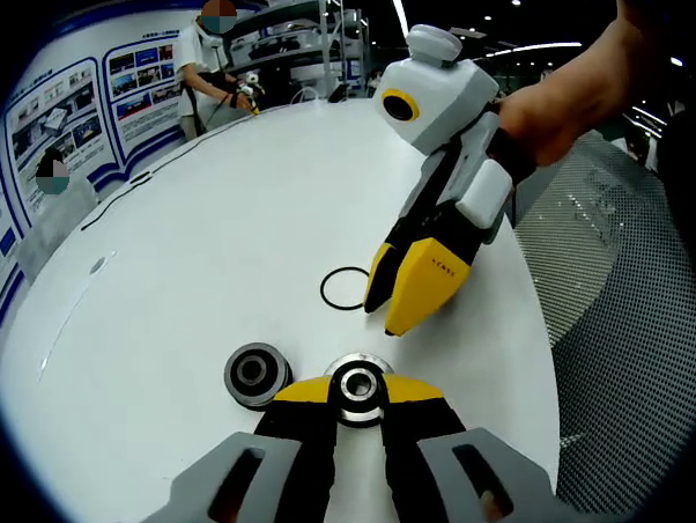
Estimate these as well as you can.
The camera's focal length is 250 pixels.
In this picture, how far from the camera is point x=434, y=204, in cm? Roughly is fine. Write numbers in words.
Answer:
Sixteen centimetres
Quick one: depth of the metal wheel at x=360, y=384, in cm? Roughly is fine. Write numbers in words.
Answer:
Twelve centimetres
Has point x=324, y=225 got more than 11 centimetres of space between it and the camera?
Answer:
Yep
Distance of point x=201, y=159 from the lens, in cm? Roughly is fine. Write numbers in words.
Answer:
Fifty-six centimetres
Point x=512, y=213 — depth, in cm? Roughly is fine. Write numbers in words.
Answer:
Twenty-six centimetres
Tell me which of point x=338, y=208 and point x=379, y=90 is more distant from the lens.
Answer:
Point x=338, y=208
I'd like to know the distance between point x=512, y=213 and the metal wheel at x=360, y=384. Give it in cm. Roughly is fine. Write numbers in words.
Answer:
Twenty-eight centimetres
